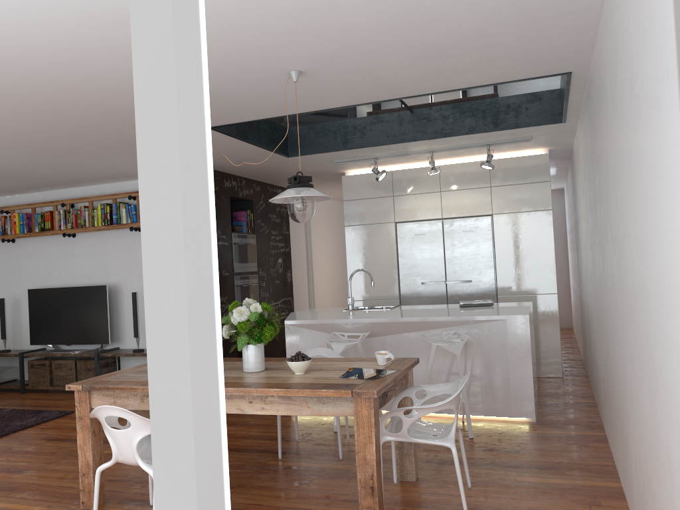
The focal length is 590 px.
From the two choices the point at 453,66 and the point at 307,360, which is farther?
the point at 453,66

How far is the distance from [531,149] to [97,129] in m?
4.42

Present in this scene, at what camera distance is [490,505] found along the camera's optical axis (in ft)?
10.5

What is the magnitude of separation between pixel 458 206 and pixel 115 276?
420 cm

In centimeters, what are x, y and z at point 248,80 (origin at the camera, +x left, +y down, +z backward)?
(56, -107, -361)

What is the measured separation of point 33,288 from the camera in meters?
7.61

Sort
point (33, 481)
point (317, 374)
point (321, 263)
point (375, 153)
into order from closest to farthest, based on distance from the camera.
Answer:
point (317, 374)
point (33, 481)
point (375, 153)
point (321, 263)

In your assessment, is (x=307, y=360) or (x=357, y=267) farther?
(x=357, y=267)

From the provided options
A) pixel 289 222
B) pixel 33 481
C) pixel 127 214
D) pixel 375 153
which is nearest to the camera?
pixel 33 481

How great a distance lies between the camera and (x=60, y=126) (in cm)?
443

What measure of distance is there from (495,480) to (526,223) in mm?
3589

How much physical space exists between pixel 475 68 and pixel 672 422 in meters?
2.50

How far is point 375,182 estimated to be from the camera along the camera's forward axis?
7075mm

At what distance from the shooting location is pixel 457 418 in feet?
10.5

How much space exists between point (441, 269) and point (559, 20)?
4092 millimetres

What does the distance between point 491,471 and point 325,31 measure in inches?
109

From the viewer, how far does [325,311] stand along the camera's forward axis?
583 cm

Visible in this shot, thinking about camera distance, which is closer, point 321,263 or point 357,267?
point 357,267

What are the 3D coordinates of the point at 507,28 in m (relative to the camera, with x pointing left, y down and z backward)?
(-0.86, -1.16, -3.01)

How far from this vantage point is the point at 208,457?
1.03 metres

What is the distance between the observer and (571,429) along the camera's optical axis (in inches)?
176

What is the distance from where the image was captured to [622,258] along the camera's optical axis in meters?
2.67

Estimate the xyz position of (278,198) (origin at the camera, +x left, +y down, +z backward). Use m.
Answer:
(0.35, -0.32, -3.34)
